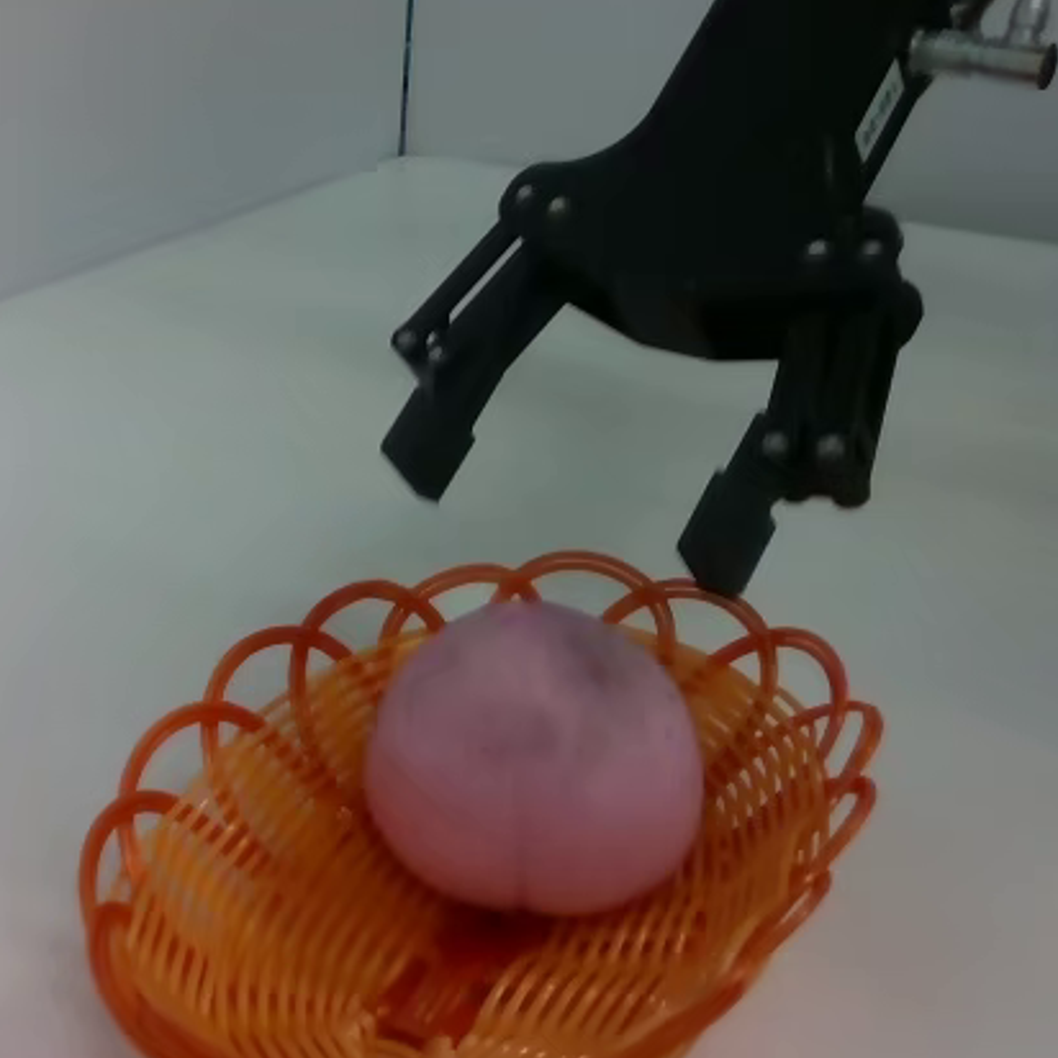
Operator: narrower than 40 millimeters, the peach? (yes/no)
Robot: no
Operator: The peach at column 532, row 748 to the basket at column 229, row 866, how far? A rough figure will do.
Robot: roughly 59 millimeters
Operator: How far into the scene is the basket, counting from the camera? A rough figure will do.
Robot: Close to 279 millimeters.
